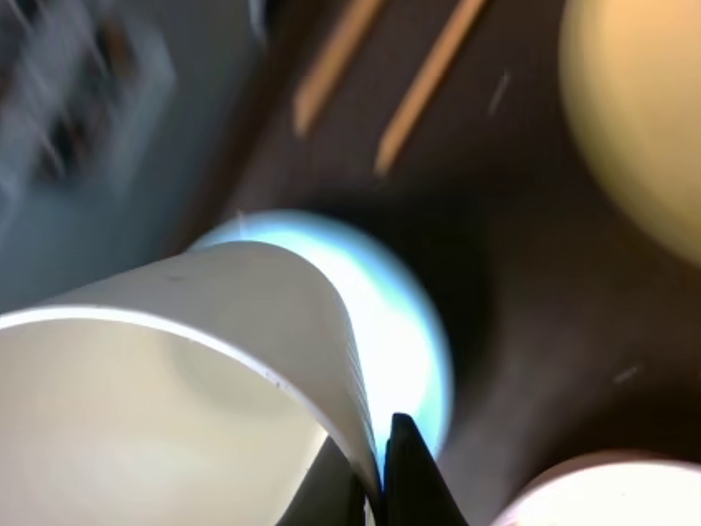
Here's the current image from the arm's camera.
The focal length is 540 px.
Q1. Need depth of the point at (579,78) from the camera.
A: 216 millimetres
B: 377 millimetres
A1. A

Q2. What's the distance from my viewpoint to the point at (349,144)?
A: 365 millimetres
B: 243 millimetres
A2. B

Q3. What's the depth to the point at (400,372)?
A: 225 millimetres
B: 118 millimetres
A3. A

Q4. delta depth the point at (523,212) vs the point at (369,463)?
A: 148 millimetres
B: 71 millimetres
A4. A

